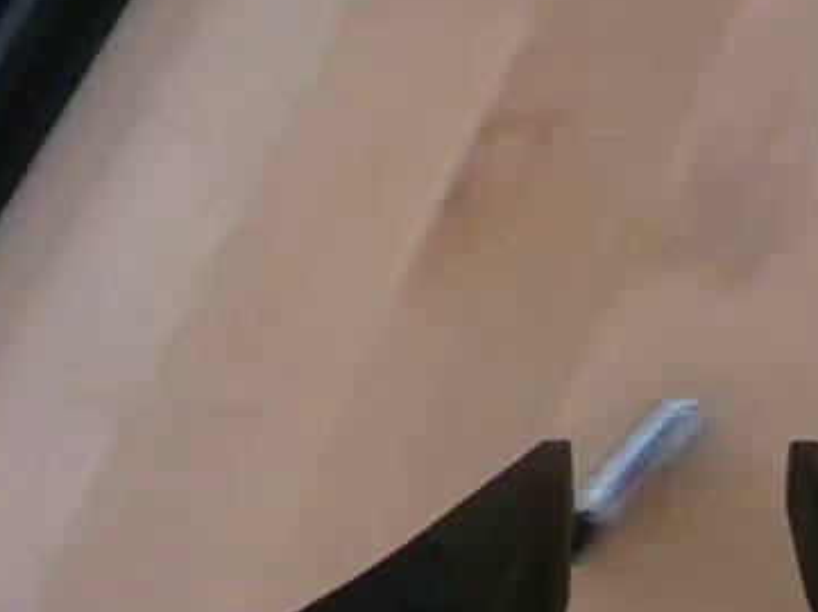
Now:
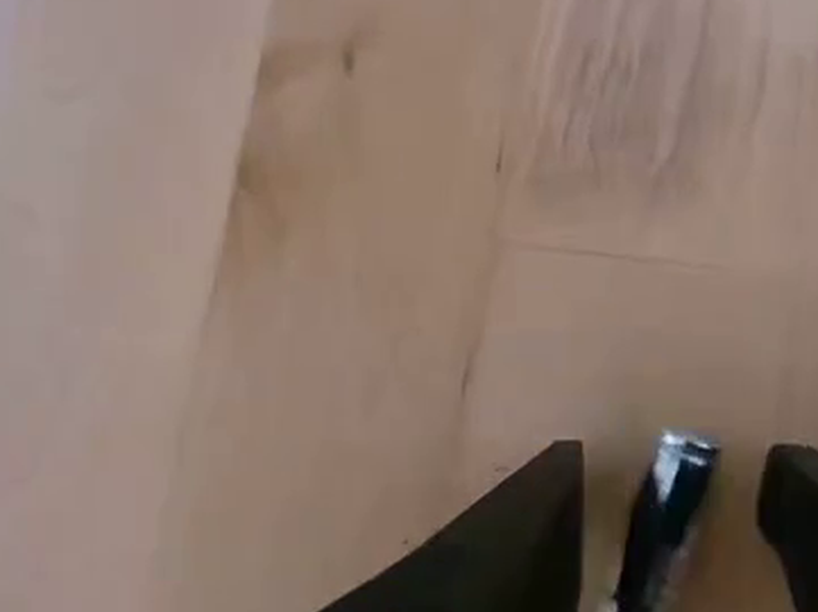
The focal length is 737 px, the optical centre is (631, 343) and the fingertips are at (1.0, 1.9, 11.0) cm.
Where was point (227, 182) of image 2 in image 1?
[436, 198]
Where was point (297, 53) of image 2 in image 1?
[511, 121]
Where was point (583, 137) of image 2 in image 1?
[696, 222]
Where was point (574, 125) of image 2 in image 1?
[691, 214]
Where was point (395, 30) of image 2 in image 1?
[582, 121]
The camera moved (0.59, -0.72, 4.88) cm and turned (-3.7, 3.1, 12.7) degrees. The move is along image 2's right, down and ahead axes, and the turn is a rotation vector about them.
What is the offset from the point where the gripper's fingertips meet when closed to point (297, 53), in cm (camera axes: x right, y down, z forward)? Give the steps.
In image 1: (511, 121)
Lens distortion: small
With the camera's turn undone = (511, 121) rotated by (3.7, -3.1, -12.7) degrees = (414, 103)
Parallax in x = 414 − 297 = 117 px
Pixels from centre = 414 − 631 = -217 px
Depth = (focal length × move right − pixels from centre × move ahead) ÷ parallax = (737 × 0.59 − (-217) × 4.88) ÷ 117 = (434.83 − (-1058.96)) ÷ 117 = 1493.79 ÷ 117 = 12.8 cm
Right of the camera = (x − centre x) × depth ÷ focal length = (297 − 631) × 12.8 ÷ 737 = -5.8 cm
Down from the camera = (y − centre y) × depth ÷ focal length = (53 − 343) × 12.8 ÷ 737 = -5.0 cm
Offset = (right, down, depth) − fingertips = (-5.8, -5.0, 12.8) − (1.0, 1.9, 11.0) = (-6.8, -6.9, 1.8) cm
Between the fingers? no
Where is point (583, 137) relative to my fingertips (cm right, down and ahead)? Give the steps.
In image 1: (696, 222)
Lens distortion: small
With the camera's turn undone = (696, 222) rotated by (3.7, -3.1, -12.7) degrees = (623, 166)
Parallax in x = 623 − 583 = 40 px
Pixels from centre = 623 − 631 = -8 px
Depth = (focal length × move right − pixels from centre × move ahead) ÷ parallax = (737 × 0.59 − (-8) × 4.88) ÷ 40 = (434.83 − (-39.04)) ÷ 40 = 473.87 ÷ 40 = 11.8 cm
Right of the camera = (x − centre x) × depth ÷ focal length = (583 − 631) × 11.8 ÷ 737 = -0.8 cm
Down from the camera = (y − centre y) × depth ÷ focal length = (137 − 343) × 11.8 ÷ 737 = -3.3 cm
Offset = (right, down, depth) − fingertips = (-0.8, -3.3, 11.8) − (1.0, 1.9, 11.0) = (-1.8, -5.2, 0.8) cm
Between the fingers? no
